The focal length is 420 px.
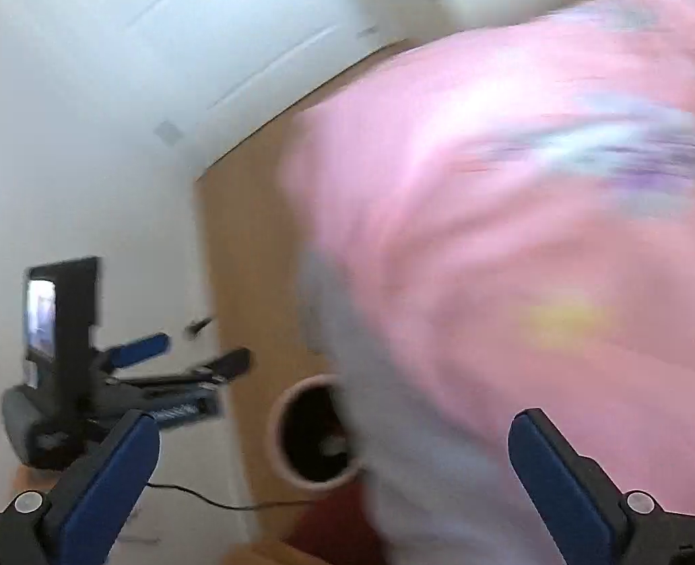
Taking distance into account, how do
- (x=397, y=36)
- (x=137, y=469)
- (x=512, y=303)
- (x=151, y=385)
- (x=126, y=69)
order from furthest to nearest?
(x=397, y=36)
(x=126, y=69)
(x=151, y=385)
(x=512, y=303)
(x=137, y=469)

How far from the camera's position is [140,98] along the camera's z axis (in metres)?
1.319

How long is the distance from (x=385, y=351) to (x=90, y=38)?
1.518 m

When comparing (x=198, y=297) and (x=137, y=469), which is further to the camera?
(x=198, y=297)

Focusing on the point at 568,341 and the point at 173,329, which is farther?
the point at 173,329

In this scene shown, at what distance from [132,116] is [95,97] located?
176 millimetres

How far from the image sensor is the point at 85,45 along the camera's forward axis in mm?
1070

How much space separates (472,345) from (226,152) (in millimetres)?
1675

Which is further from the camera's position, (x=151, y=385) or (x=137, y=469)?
(x=151, y=385)

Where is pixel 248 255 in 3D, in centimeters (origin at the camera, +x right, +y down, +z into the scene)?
(-30.7, -8.5, 126.9)

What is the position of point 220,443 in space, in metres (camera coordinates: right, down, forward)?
(-0.300, 0.382, 0.901)

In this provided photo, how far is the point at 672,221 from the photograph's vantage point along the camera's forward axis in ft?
0.545

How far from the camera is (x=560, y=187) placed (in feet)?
0.721

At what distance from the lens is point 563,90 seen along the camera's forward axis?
0.255 meters

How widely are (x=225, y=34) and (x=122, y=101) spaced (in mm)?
461

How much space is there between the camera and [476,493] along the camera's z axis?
0.582 feet

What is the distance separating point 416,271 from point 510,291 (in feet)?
0.192

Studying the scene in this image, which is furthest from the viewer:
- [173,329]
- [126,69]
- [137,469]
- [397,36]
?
[397,36]

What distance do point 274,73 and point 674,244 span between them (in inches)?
62.49

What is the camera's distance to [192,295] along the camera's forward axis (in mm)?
1191

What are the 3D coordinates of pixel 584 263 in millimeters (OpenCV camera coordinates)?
(112, -10, 173)

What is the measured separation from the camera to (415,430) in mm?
224

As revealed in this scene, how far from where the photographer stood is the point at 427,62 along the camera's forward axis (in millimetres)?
280
